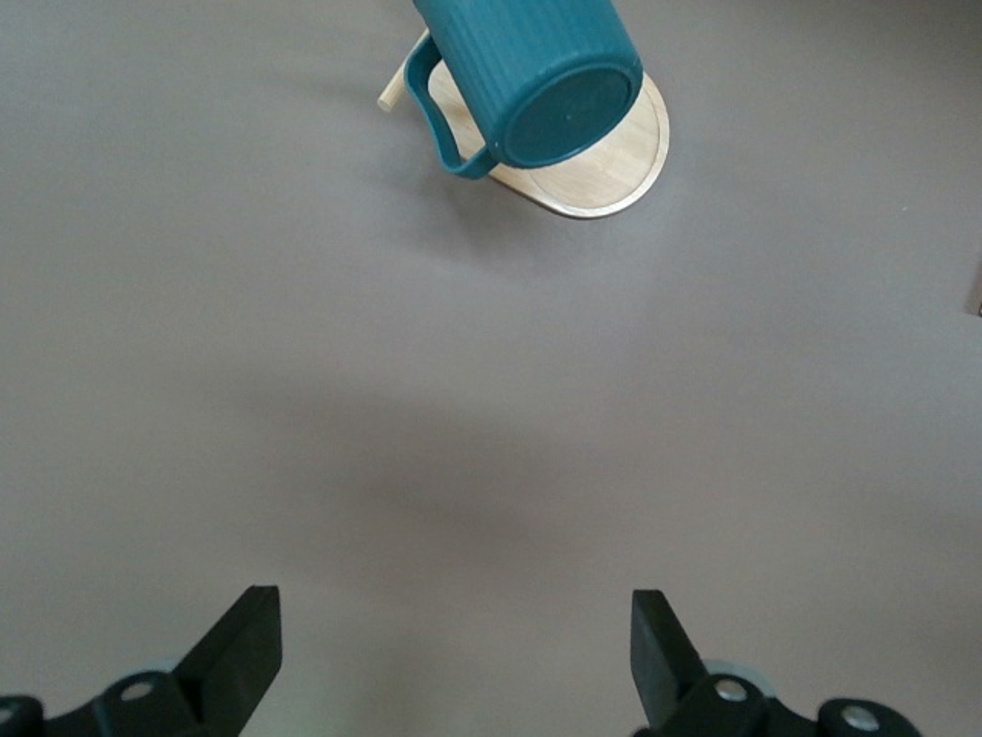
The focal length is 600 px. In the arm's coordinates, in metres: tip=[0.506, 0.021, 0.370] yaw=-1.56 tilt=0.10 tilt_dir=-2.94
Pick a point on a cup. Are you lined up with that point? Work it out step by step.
Cup: at (530, 76)
Spot straight below the gripper: (475, 366)
Error right in the image: about 0.030 m
Error up in the image: about 0.163 m
Image right, in the arm's axes = (cos(yaw), sin(yaw)) = (cos(-1.56), sin(-1.56)) = (0.011, -1.000)
Image up, in the arm's axes = (-sin(yaw), cos(yaw)) = (1.000, 0.011)
Move = error right * image right + error up * image up = 0.030 * (0.011, -1.000) + 0.163 * (1.000, 0.011) = (0.163, -0.028) m
New position = tip + move = (0.506, 0.021) + (0.163, -0.028) = (0.669, -0.007) m
Distance to move = sqrt(0.163^2 + (-0.028)^2) = 0.165 m
Lined up (within 0.02 m)? 0.165 >= 0.02, so no
